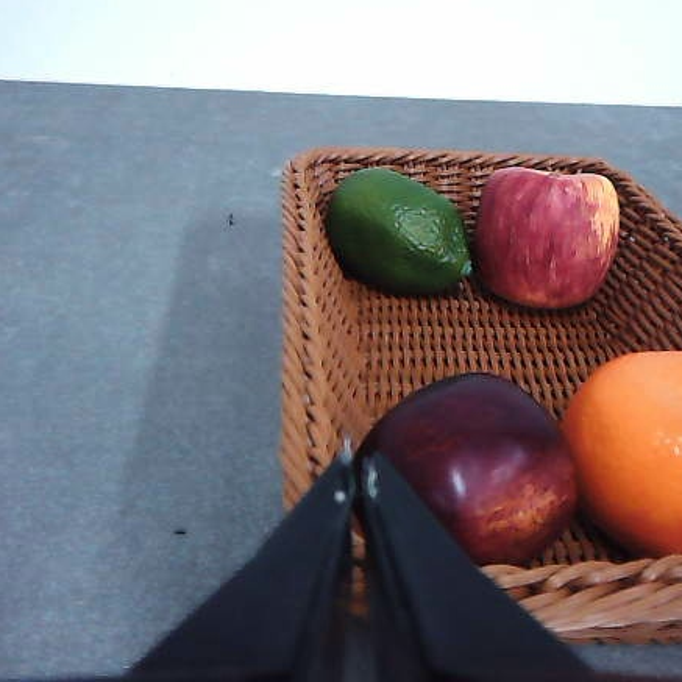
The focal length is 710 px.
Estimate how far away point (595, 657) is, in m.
0.224
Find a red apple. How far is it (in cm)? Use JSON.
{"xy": [548, 225], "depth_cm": 33.3}
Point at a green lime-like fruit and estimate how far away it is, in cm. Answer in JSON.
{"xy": [395, 233], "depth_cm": 34.9}
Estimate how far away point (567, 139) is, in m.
0.650
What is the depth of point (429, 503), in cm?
19.8
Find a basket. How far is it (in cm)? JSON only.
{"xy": [361, 347], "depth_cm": 33.4}
